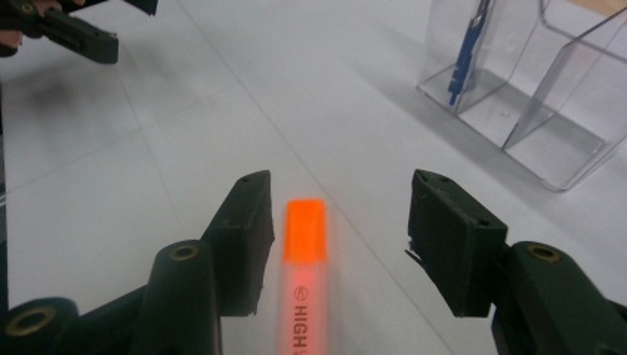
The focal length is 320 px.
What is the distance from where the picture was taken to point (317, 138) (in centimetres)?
24.1

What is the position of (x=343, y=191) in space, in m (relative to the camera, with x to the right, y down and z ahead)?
(0.020, 0.010, 0.213)

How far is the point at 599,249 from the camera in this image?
174mm

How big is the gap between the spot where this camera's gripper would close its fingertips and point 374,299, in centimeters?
8.9

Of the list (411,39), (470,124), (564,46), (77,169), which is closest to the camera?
(564,46)

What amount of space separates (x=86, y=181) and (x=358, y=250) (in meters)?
0.21

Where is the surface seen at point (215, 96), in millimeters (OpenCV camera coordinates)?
(-85, -69, 279)

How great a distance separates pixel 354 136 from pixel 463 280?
0.565ft

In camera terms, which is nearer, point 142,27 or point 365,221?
point 365,221

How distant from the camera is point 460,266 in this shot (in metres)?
0.07

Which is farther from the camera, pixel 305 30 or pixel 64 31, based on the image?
pixel 305 30

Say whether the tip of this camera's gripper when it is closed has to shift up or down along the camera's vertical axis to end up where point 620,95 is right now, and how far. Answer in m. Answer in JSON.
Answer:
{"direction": "up", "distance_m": 0.042}

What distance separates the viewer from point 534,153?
0.21 meters

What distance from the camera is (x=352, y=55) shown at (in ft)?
0.95

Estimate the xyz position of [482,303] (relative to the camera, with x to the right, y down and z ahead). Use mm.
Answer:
(39, 29, 74)

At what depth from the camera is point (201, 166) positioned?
0.24 metres

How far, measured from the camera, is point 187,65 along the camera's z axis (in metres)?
0.31

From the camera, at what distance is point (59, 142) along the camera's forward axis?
0.27m

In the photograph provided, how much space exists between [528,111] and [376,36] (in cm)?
16.6

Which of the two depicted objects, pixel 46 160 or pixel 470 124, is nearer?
pixel 470 124

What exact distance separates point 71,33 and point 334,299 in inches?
8.93

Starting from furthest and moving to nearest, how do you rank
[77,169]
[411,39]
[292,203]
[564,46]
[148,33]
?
[148,33] > [411,39] > [77,169] > [292,203] > [564,46]

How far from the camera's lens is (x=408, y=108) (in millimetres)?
246

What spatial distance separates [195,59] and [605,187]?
33.6 centimetres

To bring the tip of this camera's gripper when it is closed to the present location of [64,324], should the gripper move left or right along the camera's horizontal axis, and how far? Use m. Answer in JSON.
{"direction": "left", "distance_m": 0.050}

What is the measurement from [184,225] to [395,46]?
0.764ft

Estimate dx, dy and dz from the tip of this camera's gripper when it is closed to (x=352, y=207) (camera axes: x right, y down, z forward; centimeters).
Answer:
(1.7, 1.3, 9.3)
